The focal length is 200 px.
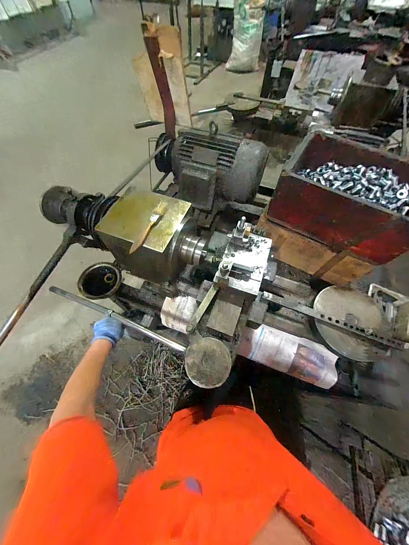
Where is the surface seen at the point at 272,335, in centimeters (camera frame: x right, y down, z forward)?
(20.3, 18.9, 58.6)

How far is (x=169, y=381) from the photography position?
113.4 cm

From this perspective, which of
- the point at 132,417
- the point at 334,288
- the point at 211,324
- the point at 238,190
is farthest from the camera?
the point at 132,417

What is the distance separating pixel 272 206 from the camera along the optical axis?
577mm

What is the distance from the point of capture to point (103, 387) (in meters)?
1.15

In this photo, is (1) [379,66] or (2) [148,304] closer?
(2) [148,304]

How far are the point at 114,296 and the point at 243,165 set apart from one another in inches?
23.44

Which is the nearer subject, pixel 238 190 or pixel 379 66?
pixel 238 190

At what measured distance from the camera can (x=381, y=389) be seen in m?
0.59

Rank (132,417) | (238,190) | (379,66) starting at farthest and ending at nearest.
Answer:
(132,417)
(379,66)
(238,190)

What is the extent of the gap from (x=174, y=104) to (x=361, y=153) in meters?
0.68

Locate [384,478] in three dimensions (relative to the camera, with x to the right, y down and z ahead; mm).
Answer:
(466, 534, 510)

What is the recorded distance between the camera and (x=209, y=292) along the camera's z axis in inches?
19.50

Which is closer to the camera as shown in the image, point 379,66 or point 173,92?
point 173,92

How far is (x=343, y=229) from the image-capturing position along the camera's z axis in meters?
0.53

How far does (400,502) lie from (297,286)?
1.902 feet

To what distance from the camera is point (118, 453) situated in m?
1.02

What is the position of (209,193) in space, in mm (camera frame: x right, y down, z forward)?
(15, -253, 631)

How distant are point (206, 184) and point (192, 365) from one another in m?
0.51

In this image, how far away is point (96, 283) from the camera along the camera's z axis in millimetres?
668

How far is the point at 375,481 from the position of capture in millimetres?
515

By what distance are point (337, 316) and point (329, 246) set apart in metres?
0.21

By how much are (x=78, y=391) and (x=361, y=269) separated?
80.1 cm
